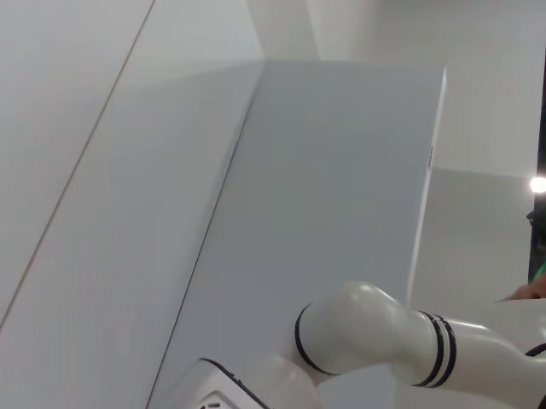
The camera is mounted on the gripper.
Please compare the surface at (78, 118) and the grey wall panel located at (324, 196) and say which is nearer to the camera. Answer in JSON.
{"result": "surface at (78, 118)"}
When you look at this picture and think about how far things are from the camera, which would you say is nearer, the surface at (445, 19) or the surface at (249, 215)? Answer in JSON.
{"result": "surface at (249, 215)"}
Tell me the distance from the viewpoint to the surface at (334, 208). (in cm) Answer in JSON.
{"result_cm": 94.2}
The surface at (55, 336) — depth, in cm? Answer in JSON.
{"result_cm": 64.3}
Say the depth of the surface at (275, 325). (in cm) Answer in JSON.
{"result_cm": 87.9}
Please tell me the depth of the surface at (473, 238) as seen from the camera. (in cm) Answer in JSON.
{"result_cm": 182.7}
